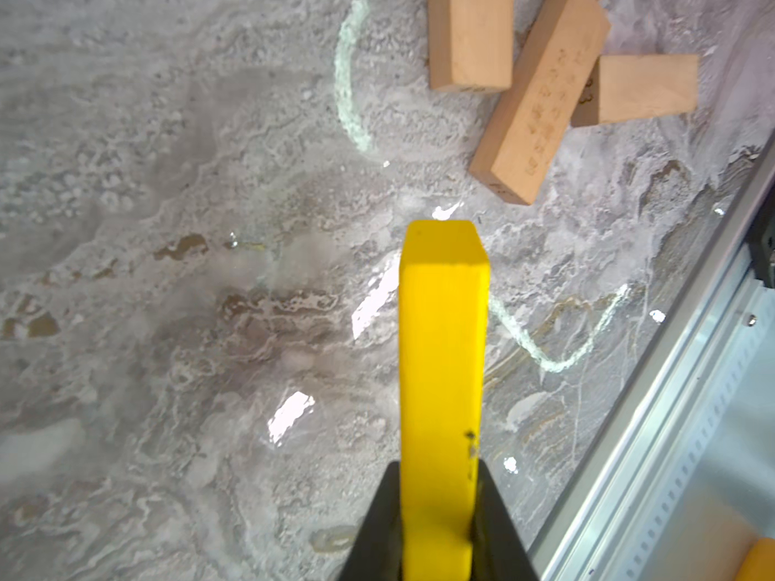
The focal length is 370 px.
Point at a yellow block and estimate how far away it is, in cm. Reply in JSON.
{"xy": [442, 294], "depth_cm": 5.8}
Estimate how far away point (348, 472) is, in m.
0.14
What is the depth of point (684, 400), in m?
0.28
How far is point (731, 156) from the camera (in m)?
0.25
